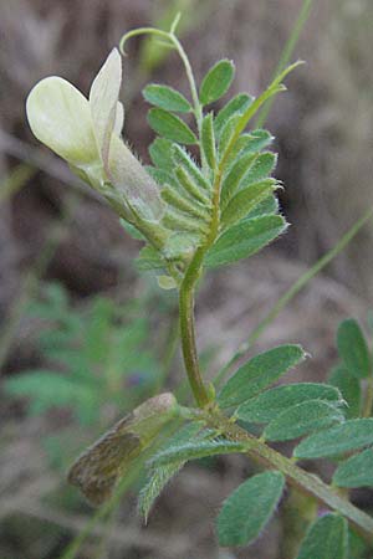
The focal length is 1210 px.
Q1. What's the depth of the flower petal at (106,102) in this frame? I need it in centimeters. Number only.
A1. 16.8

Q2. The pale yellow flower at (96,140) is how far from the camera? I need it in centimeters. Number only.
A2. 17.3

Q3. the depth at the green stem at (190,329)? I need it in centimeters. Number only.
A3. 17.0

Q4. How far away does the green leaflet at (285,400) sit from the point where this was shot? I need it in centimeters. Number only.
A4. 17.7

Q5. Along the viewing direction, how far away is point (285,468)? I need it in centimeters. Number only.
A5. 17.8

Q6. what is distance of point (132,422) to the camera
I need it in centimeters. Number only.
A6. 17.5

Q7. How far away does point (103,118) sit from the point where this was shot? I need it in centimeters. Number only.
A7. 17.0

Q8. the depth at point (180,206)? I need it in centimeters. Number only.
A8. 16.4

